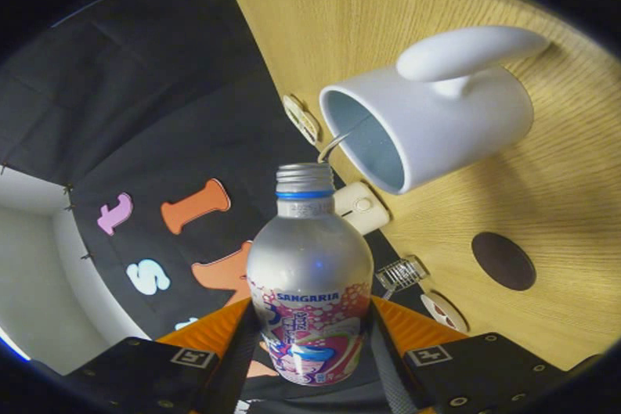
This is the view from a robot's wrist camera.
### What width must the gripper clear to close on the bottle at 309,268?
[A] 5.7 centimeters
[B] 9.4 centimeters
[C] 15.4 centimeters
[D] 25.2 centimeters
A

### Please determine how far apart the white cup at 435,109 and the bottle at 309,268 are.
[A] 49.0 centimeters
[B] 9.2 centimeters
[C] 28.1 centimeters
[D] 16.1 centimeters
B

